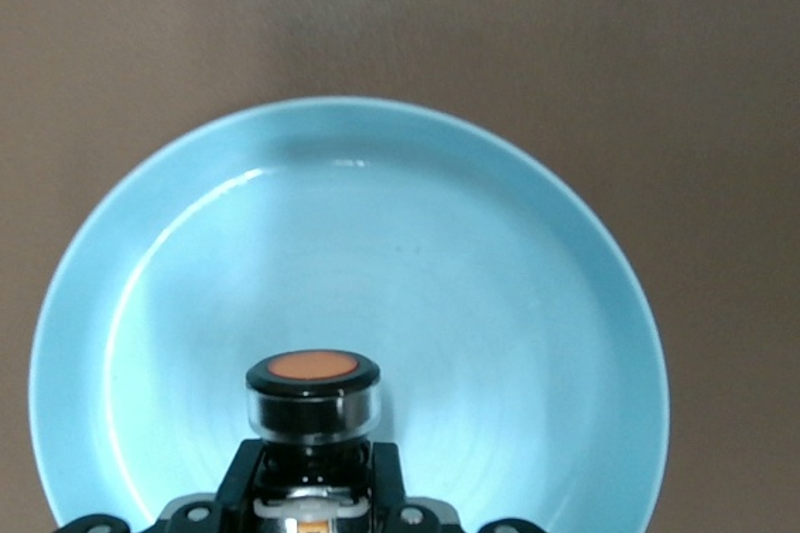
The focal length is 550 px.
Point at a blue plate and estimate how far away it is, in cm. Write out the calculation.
Location: (373, 228)
Edge pixels: (48, 294), (661, 355)
Size in pixels = sqrt((661 - 48)^2 + (355 - 294)^2) = 616 px
Actual size ≈ 17.6 cm
Depth = focal length * actual size / size in pixels = 550 * 17.6 / 616 = 15.7 cm
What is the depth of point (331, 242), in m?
0.16
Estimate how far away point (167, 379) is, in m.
0.17
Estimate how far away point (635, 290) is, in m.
0.15
